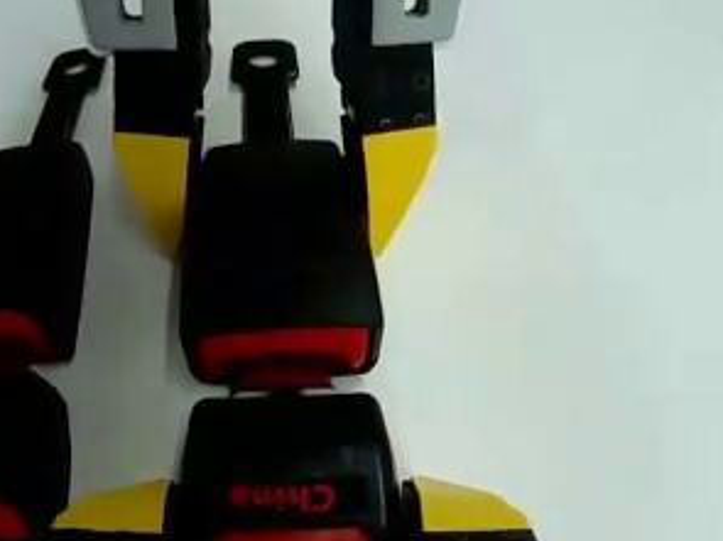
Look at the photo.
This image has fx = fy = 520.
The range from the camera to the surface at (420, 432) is 139 mm.
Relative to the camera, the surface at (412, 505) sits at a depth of 100 mm.
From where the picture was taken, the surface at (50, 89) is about 182 mm away.
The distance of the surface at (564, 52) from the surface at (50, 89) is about 255 mm.
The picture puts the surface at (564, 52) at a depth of 249 mm.
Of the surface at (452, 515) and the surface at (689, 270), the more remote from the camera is the surface at (689, 270).
